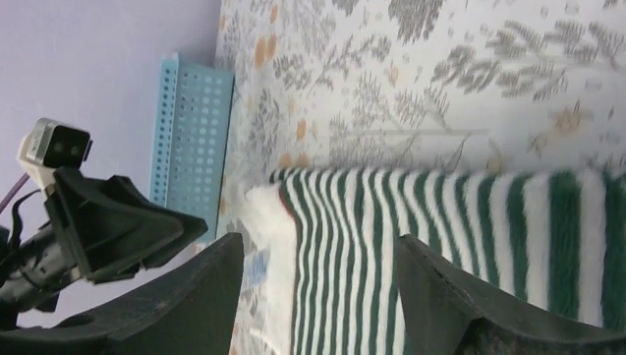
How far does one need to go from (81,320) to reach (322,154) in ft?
1.026

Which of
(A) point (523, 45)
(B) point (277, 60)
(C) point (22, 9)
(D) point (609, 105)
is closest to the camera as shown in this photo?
(D) point (609, 105)

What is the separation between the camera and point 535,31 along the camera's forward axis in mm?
198

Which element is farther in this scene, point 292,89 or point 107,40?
point 107,40

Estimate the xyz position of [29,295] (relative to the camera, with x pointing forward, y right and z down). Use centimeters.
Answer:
(38.8, -25.8, 10.8)

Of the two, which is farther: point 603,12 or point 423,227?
point 423,227

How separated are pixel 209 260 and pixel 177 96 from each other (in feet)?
1.754

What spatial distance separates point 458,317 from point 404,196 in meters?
0.172

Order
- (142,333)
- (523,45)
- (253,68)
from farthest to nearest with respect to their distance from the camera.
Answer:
(253,68) > (523,45) > (142,333)

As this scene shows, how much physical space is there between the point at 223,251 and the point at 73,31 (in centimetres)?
72.9

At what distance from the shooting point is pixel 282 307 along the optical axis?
404 mm

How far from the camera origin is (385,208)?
26.4 centimetres

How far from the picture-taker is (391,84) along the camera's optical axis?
295 millimetres

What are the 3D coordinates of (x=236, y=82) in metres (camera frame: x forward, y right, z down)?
(0.635, -0.113, -0.140)

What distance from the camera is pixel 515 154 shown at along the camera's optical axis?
0.667 ft

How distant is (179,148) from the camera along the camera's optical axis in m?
0.620

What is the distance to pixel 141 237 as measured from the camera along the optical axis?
0.367 meters

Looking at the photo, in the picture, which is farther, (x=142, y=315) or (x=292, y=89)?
(x=292, y=89)

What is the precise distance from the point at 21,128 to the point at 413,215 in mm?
708

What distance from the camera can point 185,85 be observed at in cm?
60.4

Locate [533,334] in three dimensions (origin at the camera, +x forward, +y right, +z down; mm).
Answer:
(59, 32, 23)

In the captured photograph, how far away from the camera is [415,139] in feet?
0.885

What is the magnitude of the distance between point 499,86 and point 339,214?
0.148m
